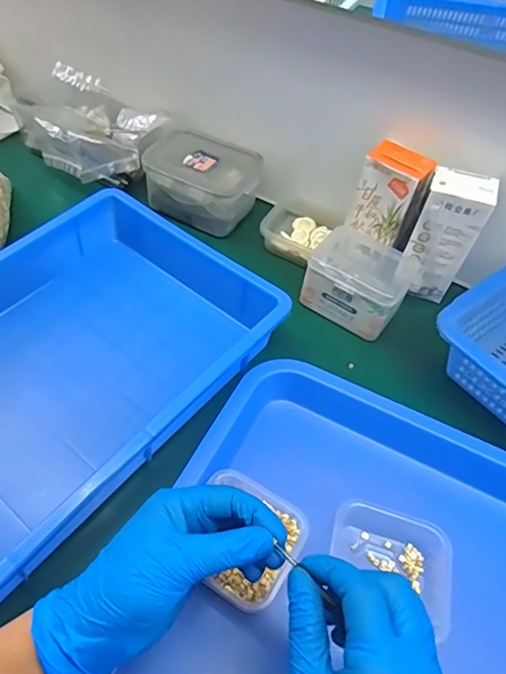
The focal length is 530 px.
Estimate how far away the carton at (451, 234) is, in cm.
51.0
